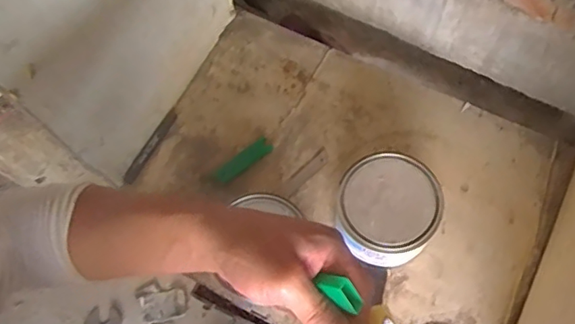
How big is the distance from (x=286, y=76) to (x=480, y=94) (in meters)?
0.330

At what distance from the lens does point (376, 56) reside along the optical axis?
96.9cm

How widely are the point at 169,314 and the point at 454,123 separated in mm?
920

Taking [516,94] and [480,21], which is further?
[516,94]

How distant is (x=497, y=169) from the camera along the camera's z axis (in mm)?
778

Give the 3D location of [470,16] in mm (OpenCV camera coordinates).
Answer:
(251, -199, 730)

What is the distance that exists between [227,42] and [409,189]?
0.399 metres

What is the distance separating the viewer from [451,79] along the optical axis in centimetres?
90.9

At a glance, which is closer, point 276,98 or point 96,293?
point 276,98

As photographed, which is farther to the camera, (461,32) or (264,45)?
(264,45)

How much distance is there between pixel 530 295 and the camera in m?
0.694

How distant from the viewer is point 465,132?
31.57 inches

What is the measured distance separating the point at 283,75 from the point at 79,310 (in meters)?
0.920

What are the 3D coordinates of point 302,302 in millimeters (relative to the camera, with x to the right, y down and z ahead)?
(9, 85, 323)

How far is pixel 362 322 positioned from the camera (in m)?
0.332

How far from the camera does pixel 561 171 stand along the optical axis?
75.6 cm

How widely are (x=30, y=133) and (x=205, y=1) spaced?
34.6 centimetres

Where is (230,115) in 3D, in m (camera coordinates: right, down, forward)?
(-0.089, -0.073, 0.829)

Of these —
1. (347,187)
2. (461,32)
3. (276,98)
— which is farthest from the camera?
(276,98)

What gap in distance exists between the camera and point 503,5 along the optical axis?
26.90 inches

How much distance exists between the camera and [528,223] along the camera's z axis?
0.739 metres

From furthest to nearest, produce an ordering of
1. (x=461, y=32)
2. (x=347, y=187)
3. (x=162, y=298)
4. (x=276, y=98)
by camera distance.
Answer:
1. (x=162, y=298)
2. (x=276, y=98)
3. (x=461, y=32)
4. (x=347, y=187)

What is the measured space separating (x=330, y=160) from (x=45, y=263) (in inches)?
18.19
